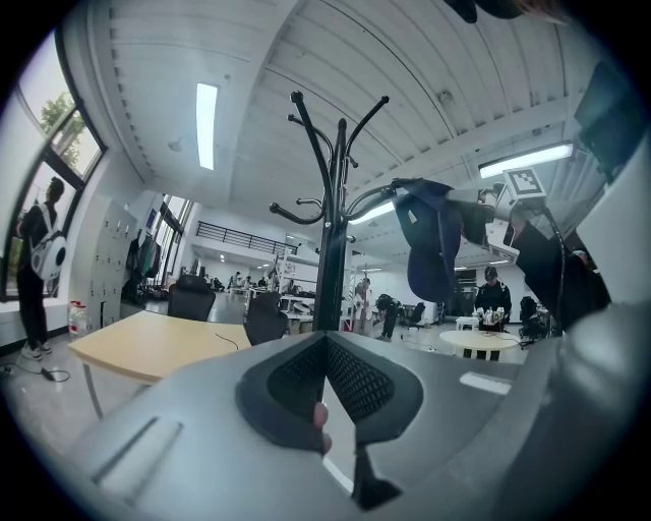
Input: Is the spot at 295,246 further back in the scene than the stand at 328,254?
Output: Yes
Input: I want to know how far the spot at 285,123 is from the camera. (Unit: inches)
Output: The depth is 51.7 inches.
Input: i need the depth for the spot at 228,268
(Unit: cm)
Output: Depth: 491.3 centimetres.
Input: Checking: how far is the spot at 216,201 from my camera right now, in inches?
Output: Close to 106.8 inches.
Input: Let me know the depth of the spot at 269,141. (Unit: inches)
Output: Somewhere near 61.6 inches.
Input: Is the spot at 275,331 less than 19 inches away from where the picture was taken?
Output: No
